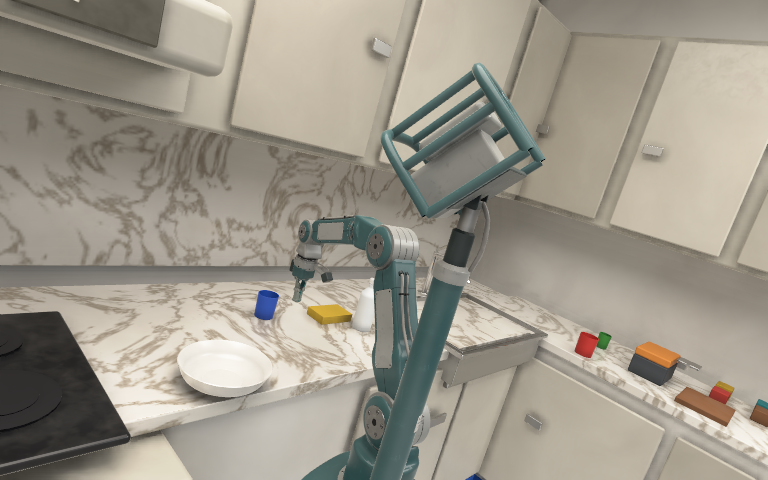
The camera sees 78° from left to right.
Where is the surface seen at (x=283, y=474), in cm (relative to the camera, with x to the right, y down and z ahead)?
(-28.8, 67.2, 136.1)

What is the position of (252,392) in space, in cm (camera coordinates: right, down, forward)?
(-31.6, 36.6, 114.1)

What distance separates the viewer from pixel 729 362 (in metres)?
2.243

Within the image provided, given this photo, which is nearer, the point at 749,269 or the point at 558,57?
the point at 749,269

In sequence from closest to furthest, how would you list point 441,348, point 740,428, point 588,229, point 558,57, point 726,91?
point 441,348 < point 740,428 < point 726,91 < point 558,57 < point 588,229

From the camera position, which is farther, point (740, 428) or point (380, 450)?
point (740, 428)

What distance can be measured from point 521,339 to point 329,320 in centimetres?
88.1

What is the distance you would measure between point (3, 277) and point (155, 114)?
2.632 feet

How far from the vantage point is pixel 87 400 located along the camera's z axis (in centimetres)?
92.0

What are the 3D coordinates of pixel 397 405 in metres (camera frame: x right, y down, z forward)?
(0.023, 0.276, 0.792)

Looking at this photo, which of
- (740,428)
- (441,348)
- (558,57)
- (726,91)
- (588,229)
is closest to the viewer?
(441,348)

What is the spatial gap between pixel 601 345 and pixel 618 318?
0.379m

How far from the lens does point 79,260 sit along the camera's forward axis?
1549 millimetres

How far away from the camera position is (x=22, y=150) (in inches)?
53.13

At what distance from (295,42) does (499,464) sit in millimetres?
2063

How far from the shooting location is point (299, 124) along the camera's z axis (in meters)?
1.450

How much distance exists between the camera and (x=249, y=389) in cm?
107.6

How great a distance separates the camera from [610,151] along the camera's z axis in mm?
2238

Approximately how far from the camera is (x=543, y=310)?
8.873 ft

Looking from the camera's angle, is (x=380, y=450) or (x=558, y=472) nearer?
(x=380, y=450)

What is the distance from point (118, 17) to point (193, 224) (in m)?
1.054

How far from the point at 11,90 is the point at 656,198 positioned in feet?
7.768

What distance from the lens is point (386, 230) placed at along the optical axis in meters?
1.025
